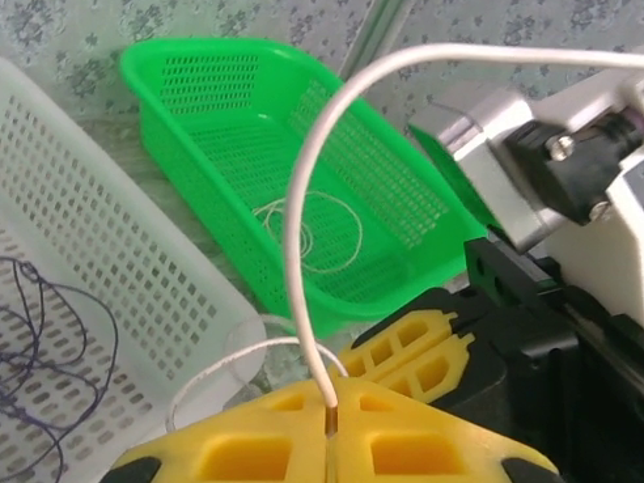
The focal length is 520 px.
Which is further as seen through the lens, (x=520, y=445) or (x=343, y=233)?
(x=343, y=233)

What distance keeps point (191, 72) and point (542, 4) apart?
0.437m

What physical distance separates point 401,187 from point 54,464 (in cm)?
42.1

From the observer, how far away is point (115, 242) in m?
0.374

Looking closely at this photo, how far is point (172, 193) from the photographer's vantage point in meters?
0.526

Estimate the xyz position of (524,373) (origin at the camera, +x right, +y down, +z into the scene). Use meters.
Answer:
(0.052, 0.034, 0.133)

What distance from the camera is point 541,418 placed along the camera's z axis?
139mm

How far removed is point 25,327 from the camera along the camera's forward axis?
0.370m

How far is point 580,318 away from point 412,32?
70.2 centimetres

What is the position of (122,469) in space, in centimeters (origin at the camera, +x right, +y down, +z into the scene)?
(-2.4, 2.7, 6.3)

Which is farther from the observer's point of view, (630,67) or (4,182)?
(4,182)

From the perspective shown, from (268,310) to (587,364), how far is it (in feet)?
1.151

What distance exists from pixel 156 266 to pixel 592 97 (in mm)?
306

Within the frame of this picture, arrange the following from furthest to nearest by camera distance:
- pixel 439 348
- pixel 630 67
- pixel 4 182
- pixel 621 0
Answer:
pixel 621 0 > pixel 4 182 > pixel 439 348 > pixel 630 67

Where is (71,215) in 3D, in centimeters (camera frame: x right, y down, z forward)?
(-19.2, -2.0, 39.2)

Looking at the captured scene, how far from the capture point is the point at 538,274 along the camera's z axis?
0.549 ft

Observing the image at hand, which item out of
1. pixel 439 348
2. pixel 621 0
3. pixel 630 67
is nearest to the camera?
pixel 630 67

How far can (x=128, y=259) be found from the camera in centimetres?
37.1

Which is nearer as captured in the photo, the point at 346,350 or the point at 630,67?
the point at 630,67

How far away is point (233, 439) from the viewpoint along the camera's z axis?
0.072m

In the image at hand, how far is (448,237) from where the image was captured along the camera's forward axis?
55.3cm

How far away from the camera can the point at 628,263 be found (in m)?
0.129

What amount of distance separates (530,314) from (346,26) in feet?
2.283
